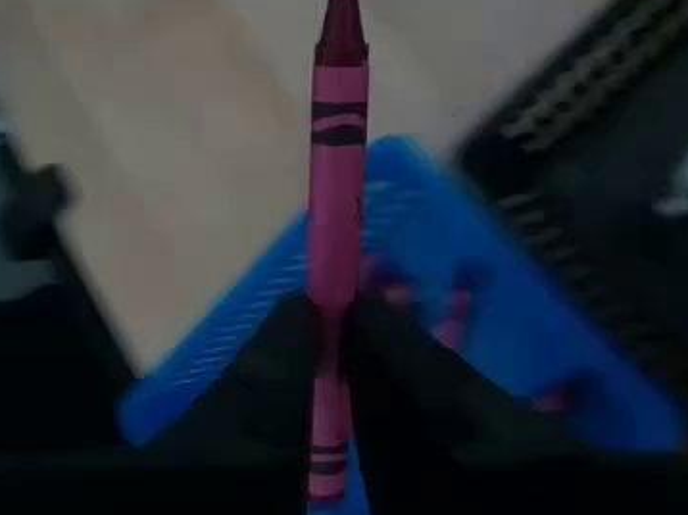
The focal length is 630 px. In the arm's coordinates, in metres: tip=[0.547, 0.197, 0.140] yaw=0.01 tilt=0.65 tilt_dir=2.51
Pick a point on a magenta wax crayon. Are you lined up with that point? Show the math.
Magenta wax crayon: at (329, 185)
Where the gripper would land if it went straight down: (502, 260)
Offset right in the image ≈ 0.008 m (measured parallel to the ground, though from here the point appears left of the landing spot)
Offset up in the image ≈ 0.021 m
Image right, in the arm's axes = (cos(yaw), sin(yaw)) = (cos(0.01), sin(0.01)) = (1.000, 0.010)
Image up, in the arm's axes = (-sin(yaw), cos(yaw)) = (-0.010, 1.000)
Move = offset right * image right + offset up * image up = 0.008 * (1.000, 0.010) + 0.021 * (-0.010, 1.000) = (0.008, 0.021) m
New position = tip + move = (0.547, 0.197) + (0.008, 0.021) = (0.555, 0.218) m
Length of the move = sqrt(0.008^2 + 0.021^2) = 0.022 m
Lined up (within 0.02 m)? 0.022 >= 0.02, so no
